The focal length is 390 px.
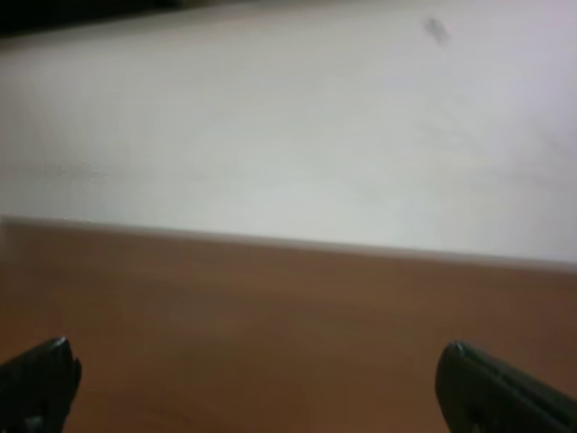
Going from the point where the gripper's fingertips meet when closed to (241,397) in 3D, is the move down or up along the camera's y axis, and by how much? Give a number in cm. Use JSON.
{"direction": "down", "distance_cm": 16.5}

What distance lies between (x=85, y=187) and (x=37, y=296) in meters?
0.270

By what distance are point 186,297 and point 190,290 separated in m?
0.020

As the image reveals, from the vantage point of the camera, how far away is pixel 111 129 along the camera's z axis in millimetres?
718

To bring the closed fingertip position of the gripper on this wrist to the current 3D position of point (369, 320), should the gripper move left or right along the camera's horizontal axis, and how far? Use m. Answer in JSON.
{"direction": "right", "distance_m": 0.114}

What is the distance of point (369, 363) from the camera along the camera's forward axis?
460 mm

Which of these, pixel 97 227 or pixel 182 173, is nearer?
pixel 182 173

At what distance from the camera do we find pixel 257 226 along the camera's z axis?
2.383 ft

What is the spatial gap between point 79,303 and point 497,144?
66.1 cm

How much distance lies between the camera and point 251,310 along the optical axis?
1.818 feet

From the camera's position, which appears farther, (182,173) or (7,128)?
(7,128)

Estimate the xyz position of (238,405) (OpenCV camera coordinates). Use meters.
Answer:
(-0.054, 0.205, 0.418)

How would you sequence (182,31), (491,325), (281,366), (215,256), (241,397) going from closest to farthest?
(241,397), (281,366), (491,325), (182,31), (215,256)

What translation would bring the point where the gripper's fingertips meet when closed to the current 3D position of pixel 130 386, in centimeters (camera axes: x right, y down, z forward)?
(-17.9, 16.8, 35.3)

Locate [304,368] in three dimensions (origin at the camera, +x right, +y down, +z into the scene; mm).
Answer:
(18, 177, 458)

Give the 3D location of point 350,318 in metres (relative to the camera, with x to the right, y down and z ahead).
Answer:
(0.082, 0.136, 0.529)

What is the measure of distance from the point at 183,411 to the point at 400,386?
23.7 cm

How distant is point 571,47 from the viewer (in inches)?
19.10

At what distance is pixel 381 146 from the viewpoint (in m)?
0.598

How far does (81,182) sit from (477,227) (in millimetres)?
759

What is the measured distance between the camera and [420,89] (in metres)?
0.548

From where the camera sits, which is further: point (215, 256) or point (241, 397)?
point (215, 256)

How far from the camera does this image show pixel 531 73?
1.664 feet

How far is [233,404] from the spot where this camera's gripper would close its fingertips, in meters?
0.371

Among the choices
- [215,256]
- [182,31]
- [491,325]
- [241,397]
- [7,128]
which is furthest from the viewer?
[7,128]

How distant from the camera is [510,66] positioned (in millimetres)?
510

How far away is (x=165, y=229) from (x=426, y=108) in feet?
1.752
